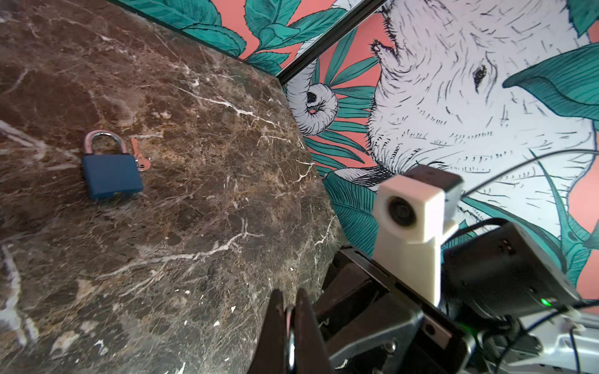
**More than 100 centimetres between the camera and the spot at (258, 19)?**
No.

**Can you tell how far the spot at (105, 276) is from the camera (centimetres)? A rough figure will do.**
About 20 centimetres.

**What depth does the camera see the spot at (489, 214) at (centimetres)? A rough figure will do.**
About 56 centimetres.

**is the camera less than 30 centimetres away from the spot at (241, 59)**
No.

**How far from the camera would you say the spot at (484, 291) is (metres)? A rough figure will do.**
About 0.17 metres.

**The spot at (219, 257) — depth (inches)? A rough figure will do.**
About 12 inches.

